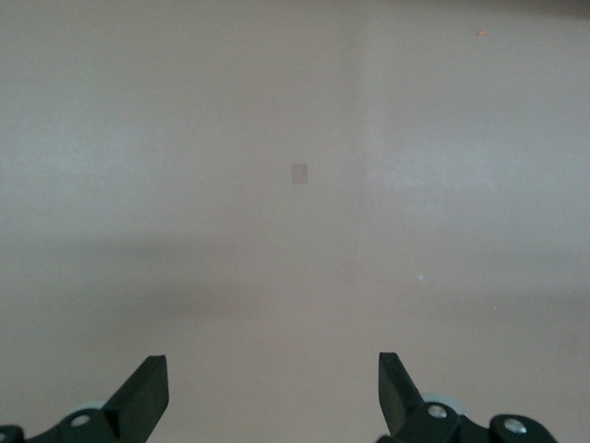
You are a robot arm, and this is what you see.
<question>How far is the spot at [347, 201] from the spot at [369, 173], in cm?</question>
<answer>5.4</answer>
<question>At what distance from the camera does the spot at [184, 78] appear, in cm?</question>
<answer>51.9</answer>
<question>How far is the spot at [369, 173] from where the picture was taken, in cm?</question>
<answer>53.6</answer>
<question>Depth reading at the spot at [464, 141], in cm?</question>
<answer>53.5</answer>
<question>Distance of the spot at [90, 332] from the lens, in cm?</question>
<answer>54.7</answer>
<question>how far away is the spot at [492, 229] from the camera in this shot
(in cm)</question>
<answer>54.6</answer>
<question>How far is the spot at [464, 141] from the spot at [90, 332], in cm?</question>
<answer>64.1</answer>
